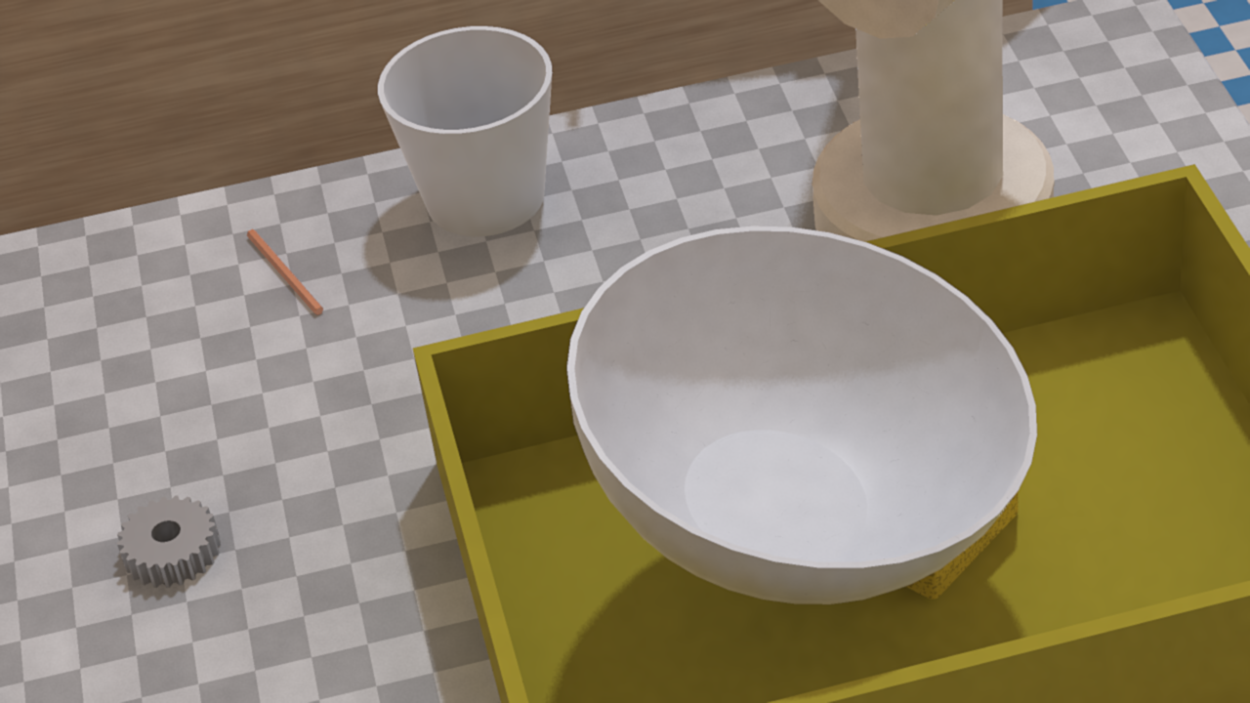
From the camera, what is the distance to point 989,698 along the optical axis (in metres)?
1.085

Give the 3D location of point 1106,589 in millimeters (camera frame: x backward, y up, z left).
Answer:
(-1186, -104, -212)

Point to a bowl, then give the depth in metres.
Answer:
(798, 412), 1.208 metres

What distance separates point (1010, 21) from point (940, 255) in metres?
0.277

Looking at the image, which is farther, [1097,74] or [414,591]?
[1097,74]

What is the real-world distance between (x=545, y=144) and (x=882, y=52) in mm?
205

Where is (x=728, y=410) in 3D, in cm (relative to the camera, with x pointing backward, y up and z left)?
(-120.3, -2.6, -4.6)

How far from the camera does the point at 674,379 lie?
119.5 cm

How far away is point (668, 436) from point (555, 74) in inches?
24.30

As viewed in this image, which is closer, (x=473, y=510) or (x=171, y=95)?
(x=473, y=510)

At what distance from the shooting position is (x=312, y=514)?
127.2 cm

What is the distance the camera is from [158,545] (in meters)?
1.248

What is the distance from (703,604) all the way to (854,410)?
0.110 meters

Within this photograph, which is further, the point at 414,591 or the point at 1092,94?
the point at 1092,94

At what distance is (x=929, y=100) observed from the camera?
1284 mm

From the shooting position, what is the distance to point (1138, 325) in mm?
1306

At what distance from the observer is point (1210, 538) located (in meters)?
1.201

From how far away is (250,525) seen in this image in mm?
1271
